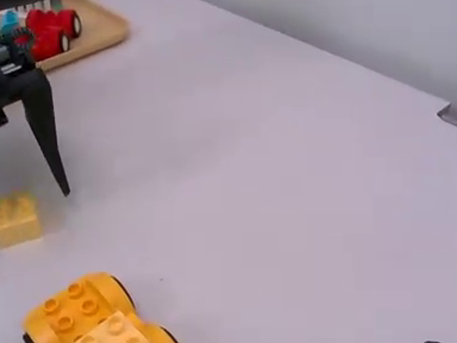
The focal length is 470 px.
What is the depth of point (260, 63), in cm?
49.9
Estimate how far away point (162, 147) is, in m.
0.405
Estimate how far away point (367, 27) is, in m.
0.482
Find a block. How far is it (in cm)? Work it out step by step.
Position in the image: (14, 212)
Opposite edges: (7, 196), (21, 242)
Apparent span = sqrt((21 - 7)**2 + (242 - 196)**2) = 48 px
Real span ~ 3.7 cm
Distance from the camera = focal length * real span / apparent span = 470 * 3.7 / 48 = 36.2 cm
